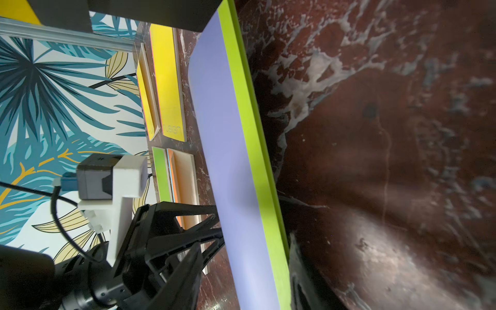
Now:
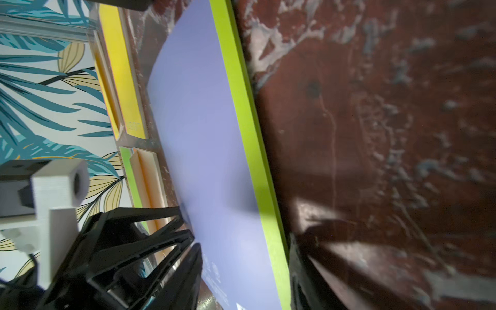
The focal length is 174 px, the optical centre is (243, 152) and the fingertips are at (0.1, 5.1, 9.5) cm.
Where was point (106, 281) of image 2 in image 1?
[158, 264]
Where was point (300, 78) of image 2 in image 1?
[358, 100]
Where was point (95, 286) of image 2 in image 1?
[151, 268]
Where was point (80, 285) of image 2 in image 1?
[139, 265]
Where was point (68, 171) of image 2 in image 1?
[138, 166]
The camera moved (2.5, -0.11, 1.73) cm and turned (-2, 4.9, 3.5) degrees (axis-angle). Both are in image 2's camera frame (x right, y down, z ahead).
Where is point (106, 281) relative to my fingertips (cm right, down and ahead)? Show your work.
In image 1: (158, 264)
Lens distortion: small
Without the rotation = (158, 264) rotated by (2, -4.9, -3.5) degrees = (148, 266)
Disparity in x = 148 − 106 = 42 px
Pixels from centre = 148 − 243 = -95 px
Depth = (focal length × move right − pixels from centre × move ahead) / disparity = (174 × 2.5 − (-95) × 1.73) / 42 = (435 − (-164.35)) / 42 = 599.35 / 42 = 14.3 cm
Right of the camera ≈ -11.3 cm
Down from the camera ≈ 9.9 cm
Offset = (right, down, depth) − fingertips = (-11.3, 9.9, 14.3) − (0.1, 5.1, 9.5) = (-11.4, 4.8, 4.8) cm
If I closed now, would that point be between the fingertips? no
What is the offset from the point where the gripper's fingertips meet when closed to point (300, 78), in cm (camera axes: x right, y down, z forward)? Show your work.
In image 1: (358, 100)
Lens distortion: small
Without the rotation = (358, 100) rotated by (2, -4.9, -3.5) degrees = (336, 90)
Disparity in x = 336 − 300 = 36 px
Pixels from centre = 336 − 243 = 93 px
Depth = (focal length × move right − pixels from centre × move ahead) / disparity = (174 × 2.5 − 93 × 1.73) / 36 = (435 − 160.89) / 36 = 274.11 / 36 = 7.6 cm
Right of the camera ≈ 2.5 cm
Down from the camera ≈ -3.0 cm
Offset = (right, down, depth) − fingertips = (2.5, -3.0, 7.6) − (0.1, 5.1, 9.5) = (2.4, -8.1, -1.9) cm
If I closed now, would that point be between the fingertips? no
